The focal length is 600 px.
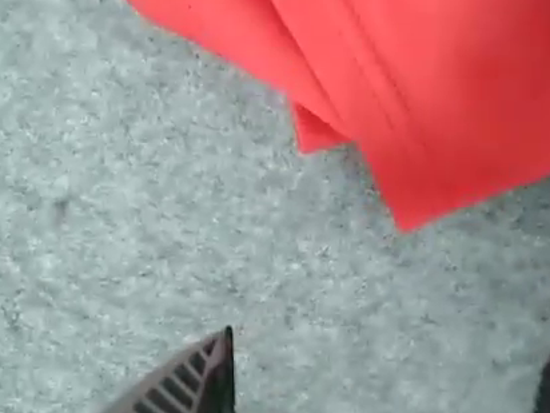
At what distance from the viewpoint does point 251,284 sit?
20.7 centimetres

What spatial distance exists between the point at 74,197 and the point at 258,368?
0.290 feet

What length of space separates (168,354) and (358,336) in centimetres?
6.9

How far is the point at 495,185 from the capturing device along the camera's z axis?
0.173m

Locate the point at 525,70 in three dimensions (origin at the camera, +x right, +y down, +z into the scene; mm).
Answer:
(61, -33, 150)

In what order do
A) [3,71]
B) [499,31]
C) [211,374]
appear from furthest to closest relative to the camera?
[3,71], [499,31], [211,374]

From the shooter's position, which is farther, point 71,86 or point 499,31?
point 71,86

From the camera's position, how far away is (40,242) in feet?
0.654

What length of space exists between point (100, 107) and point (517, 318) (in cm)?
15.8

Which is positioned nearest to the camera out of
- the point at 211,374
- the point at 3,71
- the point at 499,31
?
the point at 211,374

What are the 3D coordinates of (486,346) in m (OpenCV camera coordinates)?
(0.077, 0.051, 0.215)

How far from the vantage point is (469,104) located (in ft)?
0.520

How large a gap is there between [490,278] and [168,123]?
0.121 m

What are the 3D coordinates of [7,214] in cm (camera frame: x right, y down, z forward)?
(-8.6, 0.3, 19.6)

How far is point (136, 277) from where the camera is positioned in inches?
8.07

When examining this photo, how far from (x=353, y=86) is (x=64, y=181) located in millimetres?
97

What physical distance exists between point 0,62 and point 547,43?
149mm

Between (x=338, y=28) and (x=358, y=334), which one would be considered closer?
(x=338, y=28)

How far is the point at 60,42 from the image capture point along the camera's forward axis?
180mm

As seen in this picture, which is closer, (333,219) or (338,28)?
(338,28)

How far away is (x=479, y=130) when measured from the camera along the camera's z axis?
0.163 m

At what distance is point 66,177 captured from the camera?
193mm

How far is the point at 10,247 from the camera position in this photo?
200 mm
